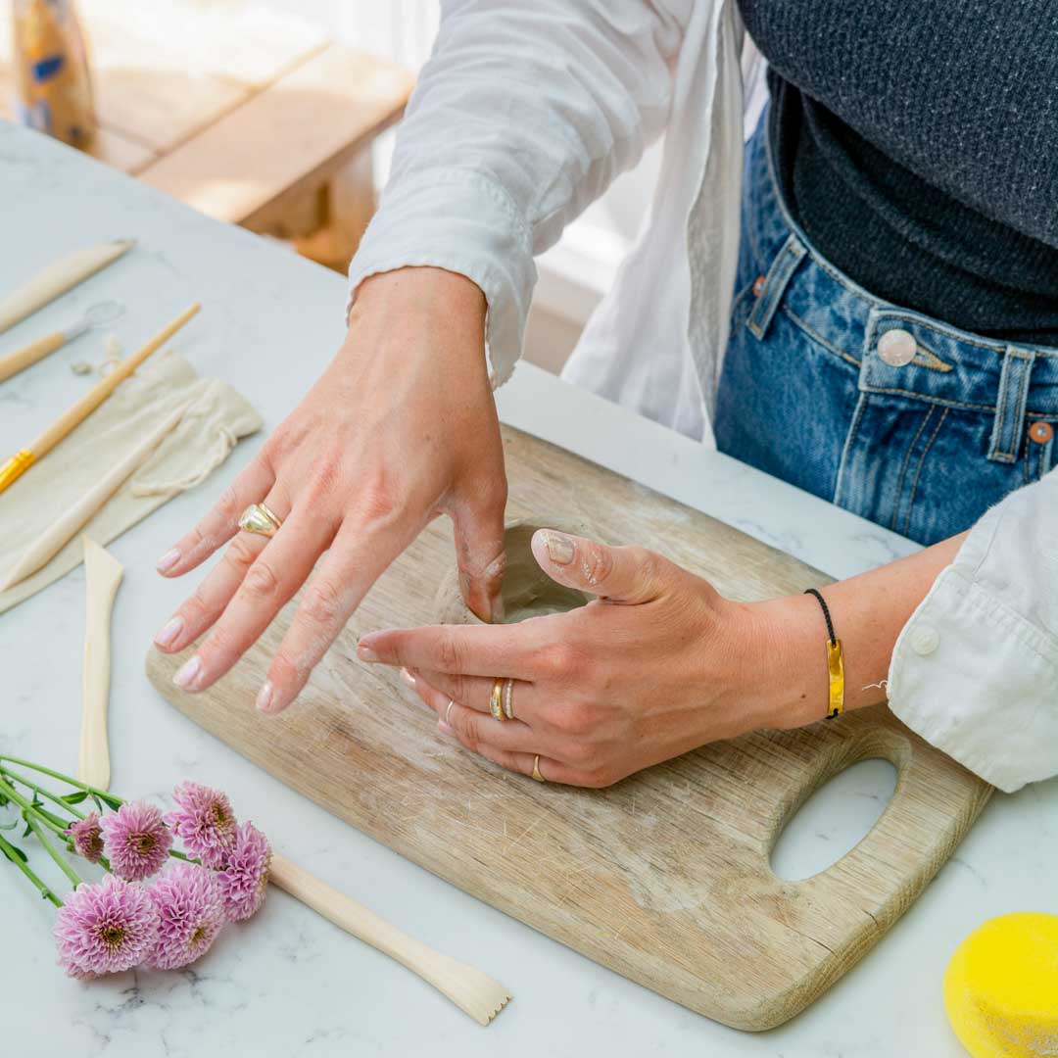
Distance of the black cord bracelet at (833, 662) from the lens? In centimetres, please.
74.9 centimetres
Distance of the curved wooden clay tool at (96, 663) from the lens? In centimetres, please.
79.3 centimetres
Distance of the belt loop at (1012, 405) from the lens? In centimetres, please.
84.0 centimetres
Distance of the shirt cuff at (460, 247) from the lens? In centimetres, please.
80.3 centimetres
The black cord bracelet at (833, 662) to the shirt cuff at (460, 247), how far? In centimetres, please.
23.0 centimetres
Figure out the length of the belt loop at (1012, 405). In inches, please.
2.0 inches
